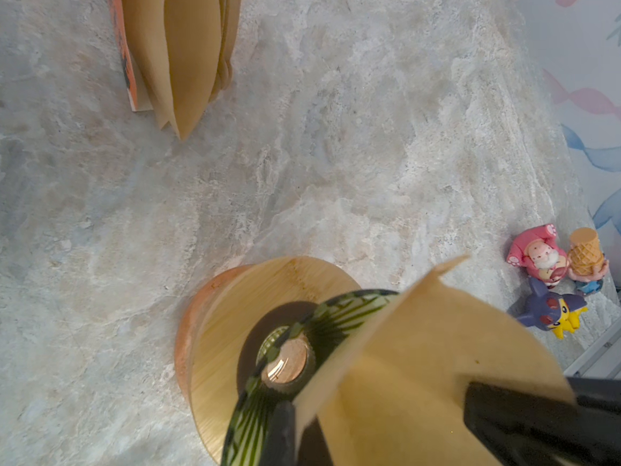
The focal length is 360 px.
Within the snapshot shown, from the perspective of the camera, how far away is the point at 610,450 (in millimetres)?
82

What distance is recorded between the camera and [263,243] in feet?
0.91

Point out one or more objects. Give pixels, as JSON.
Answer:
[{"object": "dripper", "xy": [327, 325]}]

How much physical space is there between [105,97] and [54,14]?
0.194ft

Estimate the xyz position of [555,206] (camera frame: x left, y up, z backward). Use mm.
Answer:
(-277, 29, -416)

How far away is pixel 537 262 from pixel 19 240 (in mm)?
421

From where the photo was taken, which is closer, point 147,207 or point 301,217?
point 147,207

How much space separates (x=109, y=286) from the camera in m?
0.23

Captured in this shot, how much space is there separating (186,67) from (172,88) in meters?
0.01

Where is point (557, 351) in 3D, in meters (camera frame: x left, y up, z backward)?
(-0.263, -0.117, -0.399)

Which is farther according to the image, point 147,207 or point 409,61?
point 409,61

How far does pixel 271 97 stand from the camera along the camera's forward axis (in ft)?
0.94

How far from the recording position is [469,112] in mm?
372

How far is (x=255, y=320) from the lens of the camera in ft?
0.55

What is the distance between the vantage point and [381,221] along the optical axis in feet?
1.05

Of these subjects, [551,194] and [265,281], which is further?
[551,194]

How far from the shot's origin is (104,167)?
235mm

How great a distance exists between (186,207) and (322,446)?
0.21 meters
